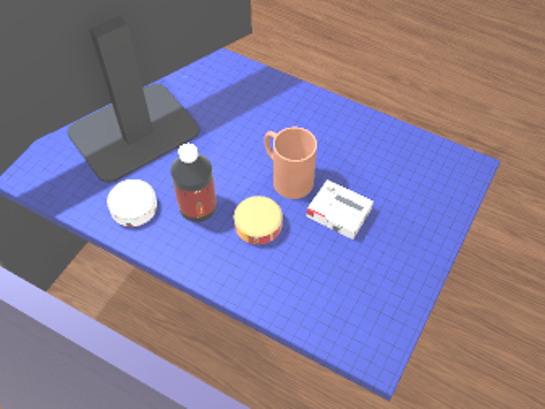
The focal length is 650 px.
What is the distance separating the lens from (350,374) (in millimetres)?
1018

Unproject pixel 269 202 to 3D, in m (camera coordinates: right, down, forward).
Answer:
(-0.006, -0.003, 1.153)

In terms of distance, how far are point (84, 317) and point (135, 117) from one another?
0.802 metres

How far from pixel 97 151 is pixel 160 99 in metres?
0.171

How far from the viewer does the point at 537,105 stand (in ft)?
7.394

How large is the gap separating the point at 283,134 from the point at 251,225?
0.562 feet

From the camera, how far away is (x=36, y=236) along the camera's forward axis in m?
1.711

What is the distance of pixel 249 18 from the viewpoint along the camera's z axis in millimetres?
1256

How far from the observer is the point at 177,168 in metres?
1.076

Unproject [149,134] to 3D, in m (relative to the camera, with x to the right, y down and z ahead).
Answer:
(-0.240, -0.136, 1.271)

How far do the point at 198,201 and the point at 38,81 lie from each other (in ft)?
1.058

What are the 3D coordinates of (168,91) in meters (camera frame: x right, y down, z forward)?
(-0.212, -0.232, 1.335)

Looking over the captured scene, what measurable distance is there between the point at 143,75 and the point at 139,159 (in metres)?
0.159

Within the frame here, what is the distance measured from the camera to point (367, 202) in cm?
116.2

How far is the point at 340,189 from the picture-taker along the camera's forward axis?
1.177 meters

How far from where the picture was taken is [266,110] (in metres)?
1.319

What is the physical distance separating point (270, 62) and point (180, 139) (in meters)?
1.189

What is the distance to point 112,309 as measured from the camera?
1.836 metres
